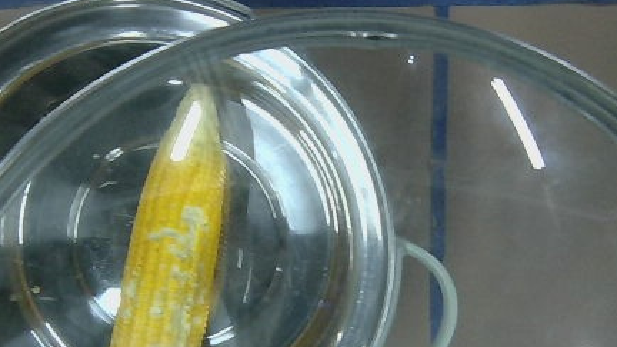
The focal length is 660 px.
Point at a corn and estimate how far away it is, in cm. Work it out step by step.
Location: (167, 280)
Opposite edges: (130, 239), (215, 256)
Span in the image = sqrt((215 - 130)^2 + (256 - 239)^2) = 87 px
Actual span ≈ 4.0 cm
Distance = focal length * actual span / span in the image = 660 * 4.0 / 87 = 30.3 cm
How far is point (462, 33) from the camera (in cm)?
17.9
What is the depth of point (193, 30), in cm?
31.0
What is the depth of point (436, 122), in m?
0.433
